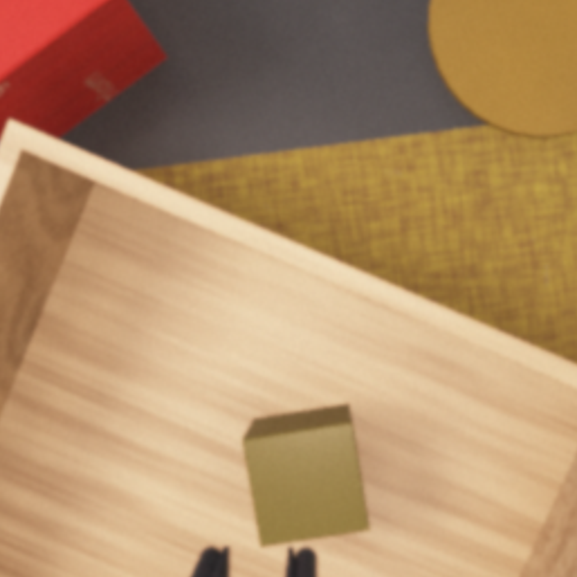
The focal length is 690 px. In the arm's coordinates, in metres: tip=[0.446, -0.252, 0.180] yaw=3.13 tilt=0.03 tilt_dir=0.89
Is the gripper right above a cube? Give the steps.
Cube: pixel (304, 474)
Where the gripper would land: (289, 445)
Gap right in the picture ≈ 0.005 m
Gap up in the picture ≈ -0.010 m
Picture right, in the arm's axes = (cos(yaw), sin(yaw)) = (cos(3.13), sin(3.13)) = (-1.000, 0.012)
Picture up, in the arm's axes = (-sin(yaw), cos(yaw)) = (-0.012, -1.000)
Move = gap right * picture right + gap up * picture up = 0.005 * (-1.000, 0.012) + (-0.010) * (-0.012, -1.000) = (-0.005, 0.010) m
Goal = tip + move = (0.446, -0.252) + (-0.005, 0.010) = (0.441, -0.242) m
Distance to move = sqrt((-0.005)^2 + 0.010^2) = 0.011 m
Lined up (within 0.02 m)? 0.011 < 0.02, so yes
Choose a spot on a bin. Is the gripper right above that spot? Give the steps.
Bin: pixel (135, 465)
Where the gripper would land: (289, 445)
Gap right in the picture ≈ -0.062 m
Gap up in the picture ≈ -0.019 m
Picture right, in the arm's axes = (cos(yaw), sin(yaw)) = (cos(3.13), sin(3.13)) = (-1.000, 0.012)
Picture up, in the arm's axes = (-sin(yaw), cos(yaw)) = (-0.012, -1.000)
Move = gap right * picture right + gap up * picture up = -0.062 * (-1.000, 0.012) + (-0.019) * (-0.012, -1.000) = (0.062, 0.018) m
Goal = tip + move = (0.446, -0.252) + (0.062, 0.018) = (0.508, -0.234) m
Distance to move = sqrt(0.062^2 + 0.018^2) = 0.065 m
Lined up (within 0.02 m)? 0.065 >= 0.02, so no
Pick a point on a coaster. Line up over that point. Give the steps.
Coaster: pixel (544, 16)
Where the gripper would land: (289, 445)
Gap right in the picture ≈ 0.092 m
Gap up in the picture ≈ 0.155 m
Picture right, in the arm's axes = (cos(yaw), sin(yaw)) = (cos(3.13), sin(3.13)) = (-1.000, 0.012)
Picture up, in the arm's axes = (-sin(yaw), cos(yaw)) = (-0.012, -1.000)
Move = gap right * picture right + gap up * picture up = 0.092 * (-1.000, 0.012) + 0.155 * (-0.012, -1.000) = (-0.094, -0.154) m
Goal = tip + move = (0.446, -0.252) + (-0.094, -0.154) = (0.352, -0.406) m
Distance to move = sqrt((-0.094)^2 + (-0.154)^2) = 0.180 m
Lined up before the move (within 0.02 m)? 0.180 >= 0.02, so no
